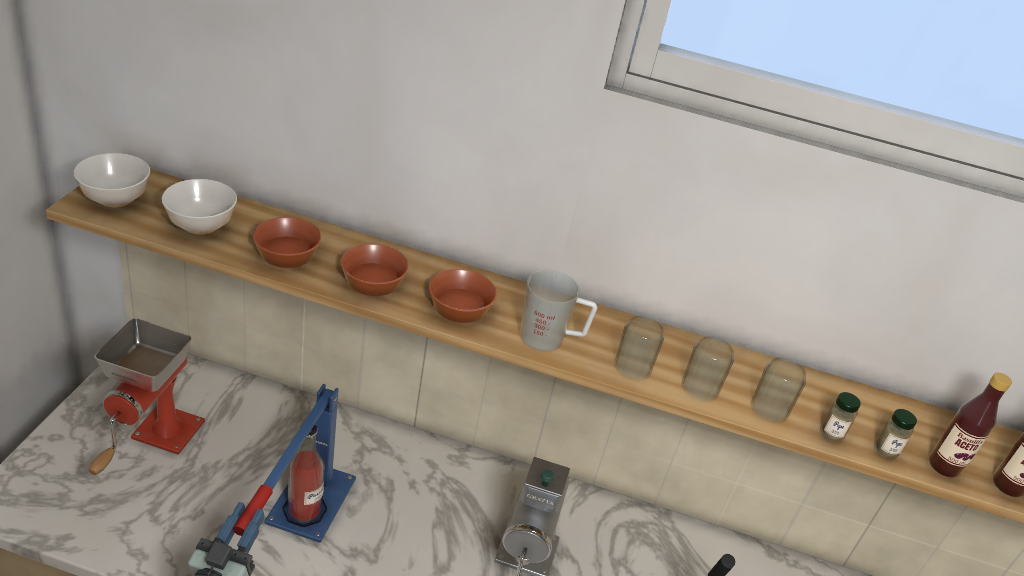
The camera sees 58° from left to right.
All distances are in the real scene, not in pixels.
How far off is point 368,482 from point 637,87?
1063mm

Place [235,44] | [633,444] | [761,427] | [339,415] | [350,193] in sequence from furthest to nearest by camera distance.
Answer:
1. [339,415]
2. [633,444]
3. [350,193]
4. [235,44]
5. [761,427]

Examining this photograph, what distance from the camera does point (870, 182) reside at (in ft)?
5.204

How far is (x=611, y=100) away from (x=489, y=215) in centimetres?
35.6

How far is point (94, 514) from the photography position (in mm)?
1887

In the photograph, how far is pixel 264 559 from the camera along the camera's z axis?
1.869 metres

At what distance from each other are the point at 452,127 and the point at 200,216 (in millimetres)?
564

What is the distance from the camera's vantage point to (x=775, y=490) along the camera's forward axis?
2.030m

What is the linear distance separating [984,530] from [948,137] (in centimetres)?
90.7

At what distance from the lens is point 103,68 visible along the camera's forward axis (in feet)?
6.179

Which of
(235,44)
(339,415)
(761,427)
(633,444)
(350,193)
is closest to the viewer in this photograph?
(761,427)

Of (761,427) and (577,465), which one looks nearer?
(761,427)

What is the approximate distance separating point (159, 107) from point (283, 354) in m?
0.642

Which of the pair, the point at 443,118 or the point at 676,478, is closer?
the point at 443,118

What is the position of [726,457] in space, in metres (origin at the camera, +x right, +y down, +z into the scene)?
(0.472, 0.373, 2.014)

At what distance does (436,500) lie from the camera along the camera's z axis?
6.761 feet

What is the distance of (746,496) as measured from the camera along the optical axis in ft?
6.769

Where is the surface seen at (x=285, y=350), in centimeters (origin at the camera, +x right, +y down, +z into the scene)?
(-54.3, 15.0, 219.6)

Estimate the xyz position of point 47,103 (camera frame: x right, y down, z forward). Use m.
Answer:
(-1.002, -0.398, 1.974)

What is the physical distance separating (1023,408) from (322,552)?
4.657 ft

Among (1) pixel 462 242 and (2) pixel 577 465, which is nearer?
(1) pixel 462 242

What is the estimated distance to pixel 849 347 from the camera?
5.846 ft

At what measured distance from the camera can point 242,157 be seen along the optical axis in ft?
6.286
